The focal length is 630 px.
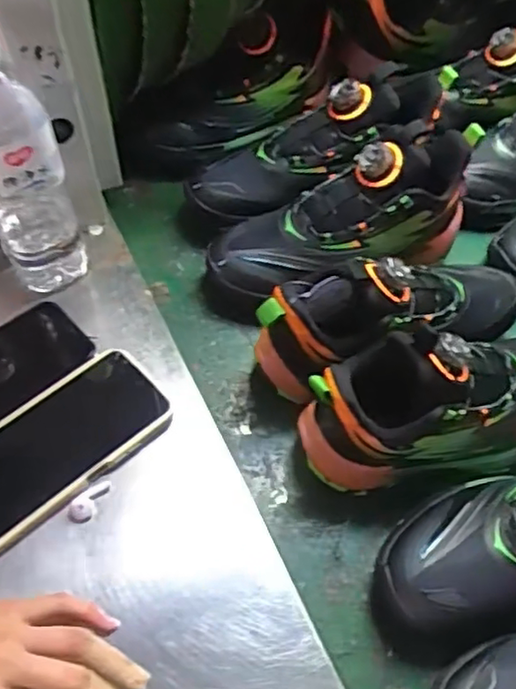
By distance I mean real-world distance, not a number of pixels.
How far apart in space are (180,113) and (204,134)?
0.03 m

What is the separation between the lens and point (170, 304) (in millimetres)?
594

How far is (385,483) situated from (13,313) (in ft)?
1.14

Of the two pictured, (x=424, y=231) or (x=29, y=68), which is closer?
(x=29, y=68)

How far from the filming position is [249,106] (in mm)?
653

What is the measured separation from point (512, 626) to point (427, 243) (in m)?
0.34

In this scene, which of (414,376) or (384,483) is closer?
(414,376)

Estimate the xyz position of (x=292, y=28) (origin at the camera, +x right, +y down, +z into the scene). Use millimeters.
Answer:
(40, -350, 735)

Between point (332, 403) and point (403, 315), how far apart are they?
102mm

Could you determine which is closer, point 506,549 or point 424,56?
point 506,549

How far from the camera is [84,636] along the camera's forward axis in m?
0.38

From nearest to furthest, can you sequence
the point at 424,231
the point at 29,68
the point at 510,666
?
the point at 510,666 → the point at 29,68 → the point at 424,231

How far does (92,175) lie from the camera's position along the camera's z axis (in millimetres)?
566

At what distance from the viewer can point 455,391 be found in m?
0.43

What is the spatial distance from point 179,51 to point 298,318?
28.9 cm

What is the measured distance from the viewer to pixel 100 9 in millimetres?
527

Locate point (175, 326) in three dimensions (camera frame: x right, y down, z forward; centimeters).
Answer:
(-7.4, -1.5, 57.9)

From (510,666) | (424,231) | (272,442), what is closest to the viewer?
(510,666)

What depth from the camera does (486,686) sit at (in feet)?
1.22

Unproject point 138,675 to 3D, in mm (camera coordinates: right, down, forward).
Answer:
(-76, 209, 386)

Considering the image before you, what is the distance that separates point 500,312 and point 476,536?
0.21 m

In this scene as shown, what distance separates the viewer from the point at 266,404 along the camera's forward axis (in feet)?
1.79

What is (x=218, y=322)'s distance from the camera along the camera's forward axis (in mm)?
585
